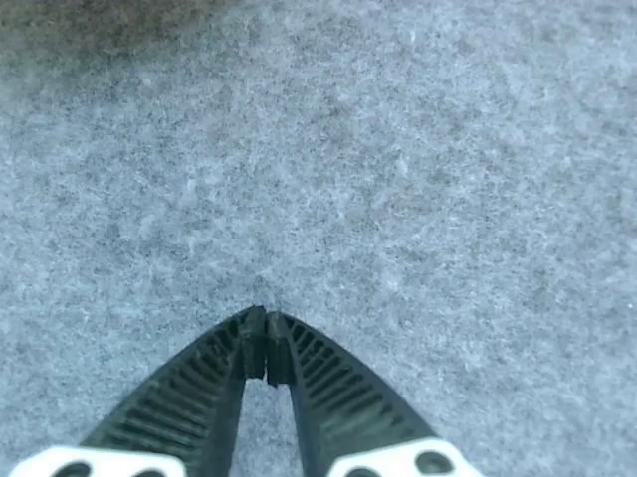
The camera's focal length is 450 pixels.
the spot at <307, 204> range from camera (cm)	15.5
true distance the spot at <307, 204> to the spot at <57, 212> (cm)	8.9
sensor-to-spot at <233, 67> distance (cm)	16.3
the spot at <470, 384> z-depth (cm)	14.4
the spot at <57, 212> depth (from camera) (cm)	15.9
